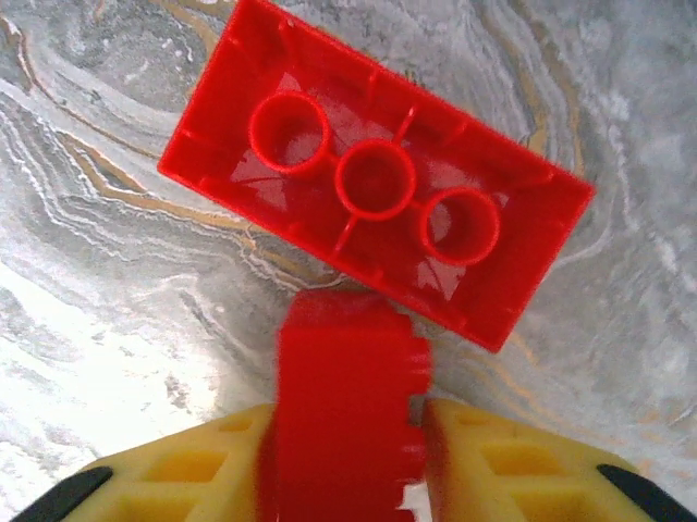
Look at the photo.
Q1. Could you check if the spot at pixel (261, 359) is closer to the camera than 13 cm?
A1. Yes.

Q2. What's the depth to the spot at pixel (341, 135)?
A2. Estimated at 8.8 cm.

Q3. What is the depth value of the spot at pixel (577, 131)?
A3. 8.8 cm from the camera.

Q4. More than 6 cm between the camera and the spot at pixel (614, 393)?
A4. Yes.

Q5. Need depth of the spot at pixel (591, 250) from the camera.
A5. I'd say 9.1 cm.

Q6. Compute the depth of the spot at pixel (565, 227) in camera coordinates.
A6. I'd estimate 7.2 cm.

